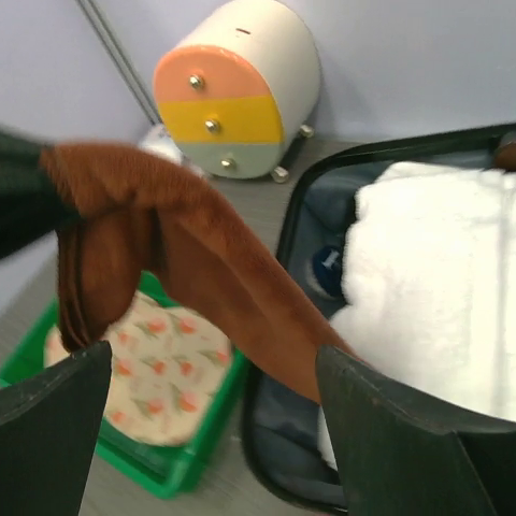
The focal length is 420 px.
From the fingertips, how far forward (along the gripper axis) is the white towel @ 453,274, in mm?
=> 124 mm ahead.
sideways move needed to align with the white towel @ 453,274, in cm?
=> 19.0 cm right, roughly.
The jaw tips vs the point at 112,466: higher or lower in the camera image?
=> In the camera image, the jaw tips appear higher than the point at 112,466.
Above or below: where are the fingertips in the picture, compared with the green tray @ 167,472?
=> In the picture, the fingertips are above the green tray @ 167,472.
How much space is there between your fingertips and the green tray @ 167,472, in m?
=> 0.385 m, roughly.
